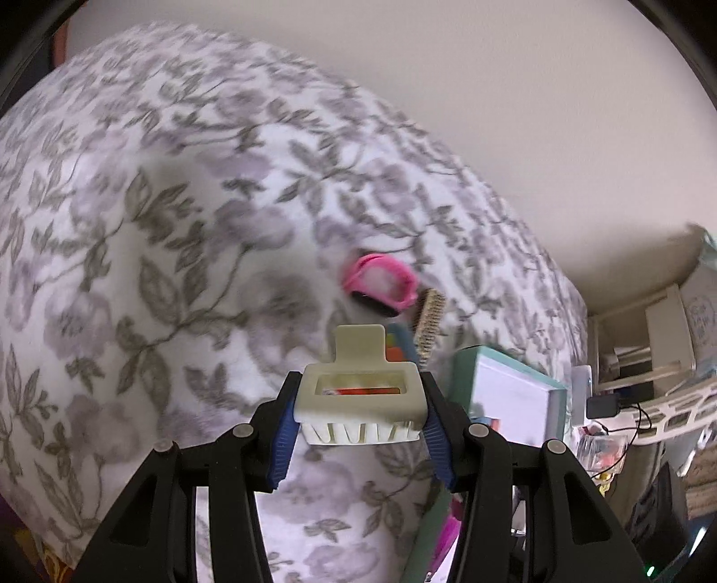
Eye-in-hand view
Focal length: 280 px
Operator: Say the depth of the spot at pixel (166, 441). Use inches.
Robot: 2.5
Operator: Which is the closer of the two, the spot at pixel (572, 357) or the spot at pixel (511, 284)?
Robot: spot at pixel (511, 284)
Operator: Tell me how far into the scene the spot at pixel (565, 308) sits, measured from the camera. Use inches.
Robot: 16.7
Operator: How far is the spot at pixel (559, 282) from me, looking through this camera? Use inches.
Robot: 17.2
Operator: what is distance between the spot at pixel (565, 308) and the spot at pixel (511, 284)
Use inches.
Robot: 8.4
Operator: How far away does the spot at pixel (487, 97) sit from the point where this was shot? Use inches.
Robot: 11.3
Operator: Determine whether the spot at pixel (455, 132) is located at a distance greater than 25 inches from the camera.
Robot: No.
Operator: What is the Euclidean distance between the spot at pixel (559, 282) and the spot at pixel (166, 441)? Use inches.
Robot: 23.6
